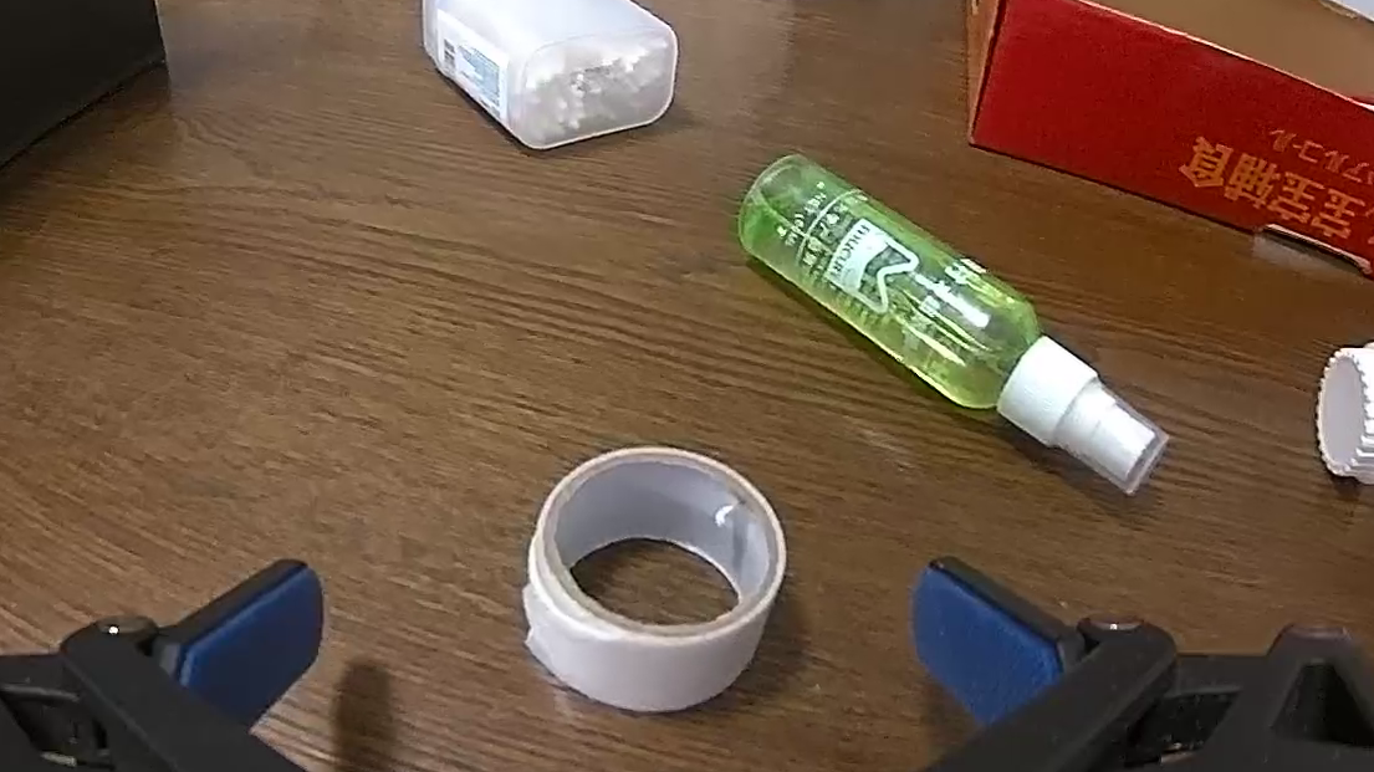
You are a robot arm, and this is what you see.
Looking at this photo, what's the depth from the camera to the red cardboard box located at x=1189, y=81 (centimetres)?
Around 28.8 cm.
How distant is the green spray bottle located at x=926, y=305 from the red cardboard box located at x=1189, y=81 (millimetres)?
My estimate is 174 mm.
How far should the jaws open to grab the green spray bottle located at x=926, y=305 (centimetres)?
Something like 3.1 cm.
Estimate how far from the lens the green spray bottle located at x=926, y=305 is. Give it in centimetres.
22.1 cm from the camera.
